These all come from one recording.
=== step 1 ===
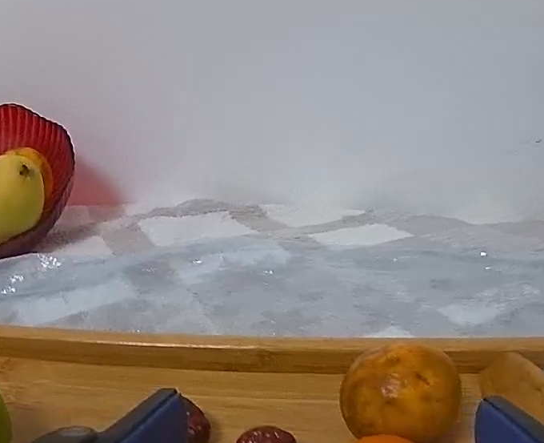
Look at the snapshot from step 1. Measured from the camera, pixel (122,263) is 0.45 m away.
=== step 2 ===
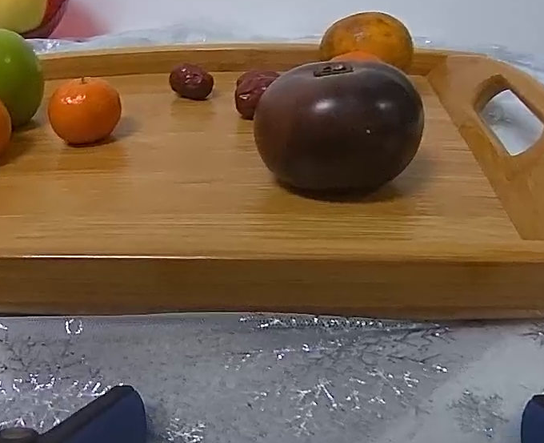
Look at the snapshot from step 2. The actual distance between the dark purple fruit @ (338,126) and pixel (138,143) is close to 0.11 m.
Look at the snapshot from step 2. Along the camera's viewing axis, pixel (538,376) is 0.15 m out.
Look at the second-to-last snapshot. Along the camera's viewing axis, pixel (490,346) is 0.29 m out.
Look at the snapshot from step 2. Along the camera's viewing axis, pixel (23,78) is 0.29 m out.
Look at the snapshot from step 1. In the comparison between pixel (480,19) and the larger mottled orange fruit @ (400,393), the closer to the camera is the larger mottled orange fruit @ (400,393).
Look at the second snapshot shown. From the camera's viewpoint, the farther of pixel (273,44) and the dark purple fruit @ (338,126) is pixel (273,44).
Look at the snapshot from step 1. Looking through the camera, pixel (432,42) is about 0.55 m away.
